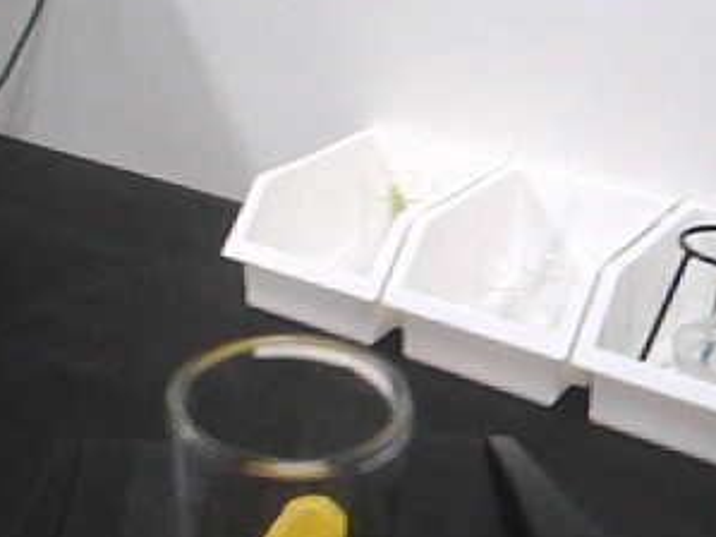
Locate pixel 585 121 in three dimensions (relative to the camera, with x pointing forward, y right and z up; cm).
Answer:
(106.3, 20.1, 13.1)

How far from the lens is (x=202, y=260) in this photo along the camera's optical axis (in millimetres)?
1137

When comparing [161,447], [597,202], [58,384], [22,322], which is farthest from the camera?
[597,202]

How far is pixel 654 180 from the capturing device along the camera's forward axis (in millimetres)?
1048

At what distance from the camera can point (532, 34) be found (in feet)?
3.49

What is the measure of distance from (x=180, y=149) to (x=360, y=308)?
0.43 meters

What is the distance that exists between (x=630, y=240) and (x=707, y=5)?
0.681ft

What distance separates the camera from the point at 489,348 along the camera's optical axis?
3.038ft

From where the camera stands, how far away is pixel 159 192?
130.3 cm

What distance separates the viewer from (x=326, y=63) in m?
1.18

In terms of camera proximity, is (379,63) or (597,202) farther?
(379,63)

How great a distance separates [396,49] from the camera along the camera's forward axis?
1.14 m

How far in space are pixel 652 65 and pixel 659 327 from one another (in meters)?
0.24

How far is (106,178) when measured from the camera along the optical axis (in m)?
1.33

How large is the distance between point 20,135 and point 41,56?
11.7 centimetres

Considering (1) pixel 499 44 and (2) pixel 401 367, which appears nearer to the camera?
(2) pixel 401 367

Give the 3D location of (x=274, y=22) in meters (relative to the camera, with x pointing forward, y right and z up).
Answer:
(1.201, -0.086, 0.253)

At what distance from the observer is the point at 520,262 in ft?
3.62

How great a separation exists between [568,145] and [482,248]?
12.5cm

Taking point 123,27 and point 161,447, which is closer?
point 161,447

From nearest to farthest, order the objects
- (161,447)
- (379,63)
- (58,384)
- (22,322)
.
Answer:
(161,447) → (58,384) → (22,322) → (379,63)

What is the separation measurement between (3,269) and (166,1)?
1.186 feet

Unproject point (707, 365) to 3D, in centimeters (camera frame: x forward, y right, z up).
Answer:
(92.7, 26.4, -7.3)
